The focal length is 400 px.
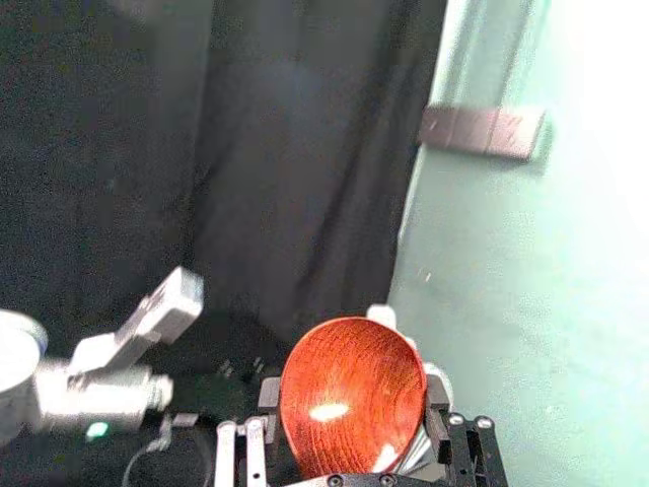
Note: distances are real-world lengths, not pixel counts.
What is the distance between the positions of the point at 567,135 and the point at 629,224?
18.9 centimetres

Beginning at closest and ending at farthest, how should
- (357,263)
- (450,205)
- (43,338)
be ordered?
(43,338) < (450,205) < (357,263)

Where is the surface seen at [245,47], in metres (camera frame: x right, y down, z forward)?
(-0.143, -0.362, 0.728)

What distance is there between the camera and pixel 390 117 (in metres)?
0.90

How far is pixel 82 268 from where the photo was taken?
2.313 feet

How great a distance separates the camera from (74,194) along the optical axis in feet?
2.17

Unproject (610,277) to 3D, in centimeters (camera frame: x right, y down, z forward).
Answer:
(48.5, 5.6, 66.8)

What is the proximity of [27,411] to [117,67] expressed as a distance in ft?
1.73

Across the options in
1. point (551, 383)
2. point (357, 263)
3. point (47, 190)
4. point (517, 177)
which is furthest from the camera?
point (357, 263)

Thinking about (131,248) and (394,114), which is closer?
(131,248)

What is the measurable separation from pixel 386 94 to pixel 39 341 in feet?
2.56

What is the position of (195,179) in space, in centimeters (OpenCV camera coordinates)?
(-24.7, -12.5, 76.5)

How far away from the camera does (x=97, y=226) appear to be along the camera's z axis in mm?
696

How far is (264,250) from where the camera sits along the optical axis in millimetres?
890

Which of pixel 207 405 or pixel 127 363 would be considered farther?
pixel 207 405

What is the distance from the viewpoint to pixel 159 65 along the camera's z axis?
2.169 ft

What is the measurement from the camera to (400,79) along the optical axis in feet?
2.88

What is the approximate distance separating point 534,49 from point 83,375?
34.97 inches

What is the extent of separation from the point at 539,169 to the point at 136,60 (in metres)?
0.74

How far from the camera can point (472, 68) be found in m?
0.85

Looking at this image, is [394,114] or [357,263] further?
[357,263]

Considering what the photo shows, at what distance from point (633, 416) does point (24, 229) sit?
1.03m

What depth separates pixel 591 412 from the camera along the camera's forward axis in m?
0.68
